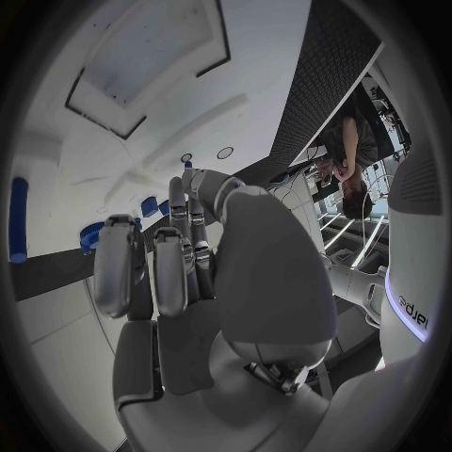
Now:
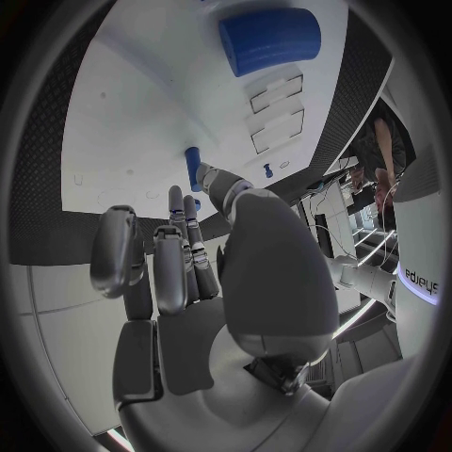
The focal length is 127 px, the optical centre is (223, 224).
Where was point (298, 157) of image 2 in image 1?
[250, 141]
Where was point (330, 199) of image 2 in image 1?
[295, 190]
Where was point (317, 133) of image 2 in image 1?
[280, 93]
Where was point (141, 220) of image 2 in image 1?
[58, 253]
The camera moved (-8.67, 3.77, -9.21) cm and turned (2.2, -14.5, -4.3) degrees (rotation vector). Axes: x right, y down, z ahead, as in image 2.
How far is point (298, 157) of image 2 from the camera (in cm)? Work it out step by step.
Same point in image 1: (250, 141)
Lens distortion: too large to triangulate
Depth by eye ≈ 23.8 cm
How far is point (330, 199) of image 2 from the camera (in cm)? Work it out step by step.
Same point in image 1: (295, 190)
Lens distortion: too large to triangulate
Depth by eye ≈ 105.1 cm
